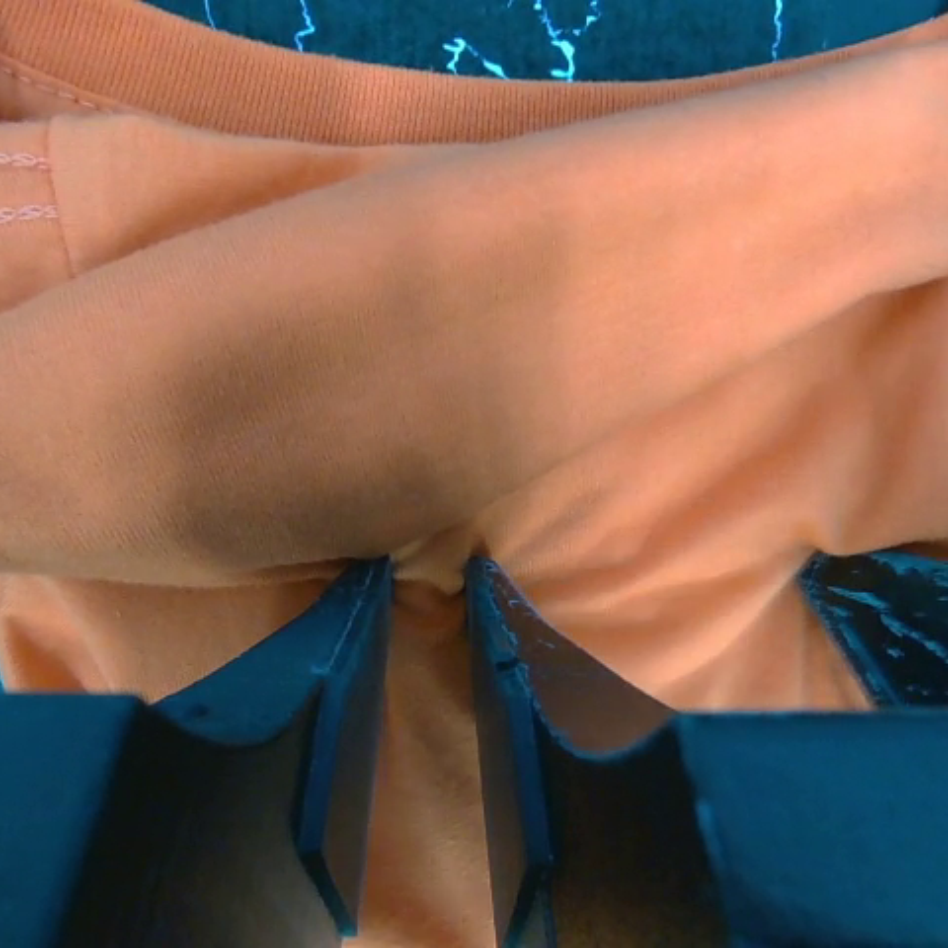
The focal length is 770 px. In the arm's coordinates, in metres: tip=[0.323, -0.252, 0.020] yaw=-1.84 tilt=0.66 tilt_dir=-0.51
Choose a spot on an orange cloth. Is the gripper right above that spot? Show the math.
Orange cloth: pixel (186, 316)
Spot straight below the gripper: (423, 581)
Offset right in the picture ≈ -0.038 m
Offset up in the picture ≈ 0.051 m
Picture right, in the arm's axes = (cos(yaw), sin(yaw)) = (cos(-1.84), sin(-1.84)) = (-0.266, -0.964)
Picture up, in the arm's axes = (-sin(yaw), cos(yaw)) = (0.964, -0.266)
Move = offset right × picture right + offset up × picture up = -0.038 × (-0.266, -0.964) + 0.051 × (0.964, -0.266) = (0.059, 0.023) m
Goal = tip + move = (0.323, -0.252) + (0.059, 0.023) = (0.382, -0.229) m
Length of the move = √(0.059² + 0.023²) = 0.063 m
Lined up (within 0.02 m)? 0.063 ≥ 0.02, so no
